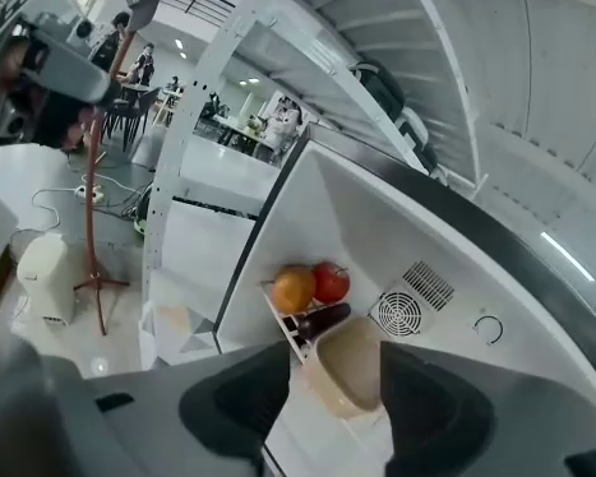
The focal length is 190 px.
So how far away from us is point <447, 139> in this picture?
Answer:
~101.3cm
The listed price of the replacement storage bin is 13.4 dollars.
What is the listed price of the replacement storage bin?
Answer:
13.4 dollars
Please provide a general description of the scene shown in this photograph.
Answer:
The photograph shows a pair of dark gripper fingers in front of an open white compartment holding round produce, a dark elongated item and a beige container. A round vent is visible on the wall of the compartment. In the background is an indoor room with metal shelving, furniture and several people.
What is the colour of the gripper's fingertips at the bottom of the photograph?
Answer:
Black or dark grey
